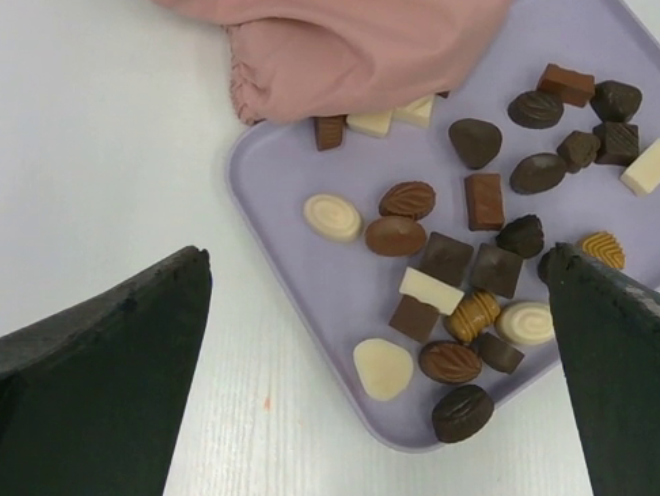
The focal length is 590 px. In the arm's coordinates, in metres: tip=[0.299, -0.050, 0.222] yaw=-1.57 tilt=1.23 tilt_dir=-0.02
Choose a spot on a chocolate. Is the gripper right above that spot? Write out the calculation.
Chocolate: pixel (474, 133)
Spot straight below the gripper: (365, 336)
Offset right in the image: about 0.068 m
Offset up in the image: about 0.121 m
Image right, in the arm's axes = (cos(yaw), sin(yaw)) = (cos(-1.57), sin(-1.57)) = (0.001, -1.000)
Image up, in the arm's axes = (-sin(yaw), cos(yaw)) = (1.000, 0.001)
Move = offset right * image right + offset up * image up = 0.068 * (0.001, -1.000) + 0.121 * (1.000, 0.001) = (0.121, -0.068) m
Target = tip + move = (0.299, -0.050) + (0.121, -0.068) = (0.420, -0.118) m
Length of the move = sqrt(0.121^2 + (-0.068)^2) = 0.139 m
Lined up (within 0.02 m)? 0.139 >= 0.02, so no
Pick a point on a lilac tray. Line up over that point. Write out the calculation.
Lilac tray: pixel (573, 27)
Spot straight below the gripper: (365, 336)
Offset right in the image: about 0.150 m
Offset up in the image: about 0.215 m
Image right, in the arm's axes = (cos(yaw), sin(yaw)) = (cos(-1.57), sin(-1.57)) = (0.001, -1.000)
Image up, in the arm's axes = (-sin(yaw), cos(yaw)) = (1.000, 0.001)
Move = offset right * image right + offset up * image up = 0.150 * (0.001, -1.000) + 0.215 * (1.000, 0.001) = (0.215, -0.150) m
Target = tip + move = (0.299, -0.050) + (0.215, -0.150) = (0.514, -0.200) m
Length of the move = sqrt(0.215^2 + (-0.150)^2) = 0.262 m
Lined up already (within 0.02 m)? 0.262 >= 0.02, so no
